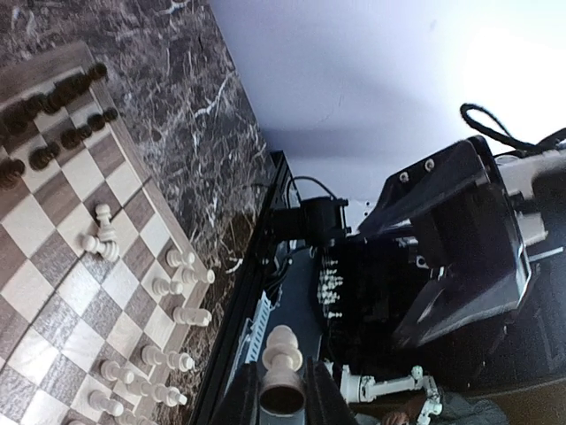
- Do you think the spot at pixel <204, 166> or the spot at pixel <143, 57> is closer to the camera? Answer in a sentence.
- The nearer one is the spot at pixel <143, 57>.
- Which one is closer to the lens, the spot at pixel <164, 47> or the spot at pixel <417, 337>, in this image? Answer in a sentence.
- The spot at pixel <417, 337> sits closer.
- Of the spot at pixel <473, 345> and the spot at pixel <522, 282>, which lies nearer to the camera? Tell me briefly.
- The spot at pixel <522, 282>, I think.
- The spot at pixel <279, 135>: more than 30 centimeters from the lens or not? (yes/no)
- yes
- From the spot at pixel <204, 166>, how far is the spot at pixel <417, 337>? Measure in centimeters. Answer in a sentence.
- It comes to 34.7 centimeters.
- Quick check: how far is the spot at pixel <522, 282> from the spot at pixel <143, 57>? Measure in centimeters. Answer in a sentence.
- My estimate is 40.7 centimeters.
